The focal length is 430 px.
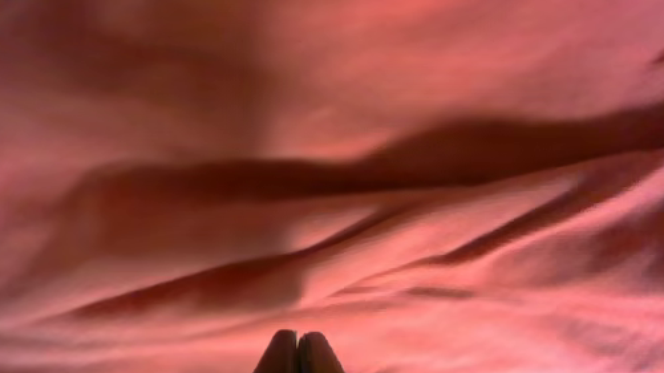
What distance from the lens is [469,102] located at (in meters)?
0.110

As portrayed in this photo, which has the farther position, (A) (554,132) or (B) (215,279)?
(B) (215,279)

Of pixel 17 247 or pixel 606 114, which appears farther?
pixel 17 247

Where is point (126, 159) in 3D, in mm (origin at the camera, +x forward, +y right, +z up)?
(124, -61, 8)

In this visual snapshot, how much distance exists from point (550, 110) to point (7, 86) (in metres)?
0.145

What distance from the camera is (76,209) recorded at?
0.132 metres

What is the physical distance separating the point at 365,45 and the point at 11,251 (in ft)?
0.439

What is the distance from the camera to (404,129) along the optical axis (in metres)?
0.115

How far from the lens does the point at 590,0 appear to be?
0.098 m

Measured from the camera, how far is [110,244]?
13.3cm

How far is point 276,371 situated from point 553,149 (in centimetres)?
8.9

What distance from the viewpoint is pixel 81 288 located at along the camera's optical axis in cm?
13.8

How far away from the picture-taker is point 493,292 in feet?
0.419

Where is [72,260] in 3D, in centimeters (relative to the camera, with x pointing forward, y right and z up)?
(13.6, -8.6, -2.5)

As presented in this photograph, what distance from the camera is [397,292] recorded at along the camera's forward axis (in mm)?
134

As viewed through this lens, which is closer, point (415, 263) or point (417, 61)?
point (417, 61)

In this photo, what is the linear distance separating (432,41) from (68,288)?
137 mm

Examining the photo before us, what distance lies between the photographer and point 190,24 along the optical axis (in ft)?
0.354

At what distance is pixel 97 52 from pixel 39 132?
0.103 feet

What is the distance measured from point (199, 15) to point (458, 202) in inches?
3.28

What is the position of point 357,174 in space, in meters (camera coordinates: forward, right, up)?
(0.123, 0.007, 0.003)
